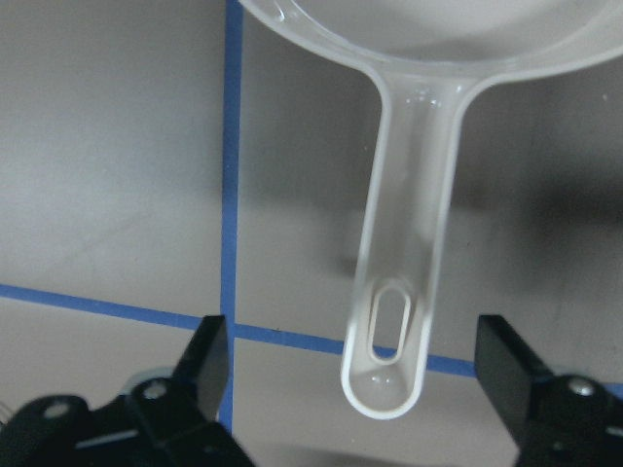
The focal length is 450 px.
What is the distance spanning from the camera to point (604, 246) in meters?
0.233

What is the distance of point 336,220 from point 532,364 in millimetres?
158

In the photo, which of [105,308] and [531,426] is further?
[105,308]

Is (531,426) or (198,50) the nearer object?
(531,426)

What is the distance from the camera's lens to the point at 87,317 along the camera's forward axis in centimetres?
30.5

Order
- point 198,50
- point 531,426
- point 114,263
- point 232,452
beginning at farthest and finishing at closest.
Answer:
point 114,263 > point 198,50 > point 531,426 > point 232,452

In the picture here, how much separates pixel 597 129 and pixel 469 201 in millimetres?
70

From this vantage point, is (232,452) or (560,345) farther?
(560,345)

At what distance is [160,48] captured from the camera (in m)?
0.265

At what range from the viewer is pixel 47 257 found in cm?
29.9

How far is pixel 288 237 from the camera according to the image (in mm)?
266

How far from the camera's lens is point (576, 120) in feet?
0.743

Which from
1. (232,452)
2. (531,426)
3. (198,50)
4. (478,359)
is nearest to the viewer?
(232,452)

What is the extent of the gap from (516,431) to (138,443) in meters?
0.091

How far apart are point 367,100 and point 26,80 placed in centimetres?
21.3

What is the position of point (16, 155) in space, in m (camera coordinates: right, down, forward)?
(-0.193, -0.050, 0.289)

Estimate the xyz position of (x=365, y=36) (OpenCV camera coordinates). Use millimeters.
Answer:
(27, -105, 240)

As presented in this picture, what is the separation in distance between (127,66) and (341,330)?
0.668 feet

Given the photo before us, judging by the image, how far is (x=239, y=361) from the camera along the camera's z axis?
0.280m

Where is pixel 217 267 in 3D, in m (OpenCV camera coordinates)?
(-0.061, 0.021, 0.279)

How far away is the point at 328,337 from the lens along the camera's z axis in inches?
10.57

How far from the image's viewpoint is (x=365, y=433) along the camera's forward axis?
10.58 inches
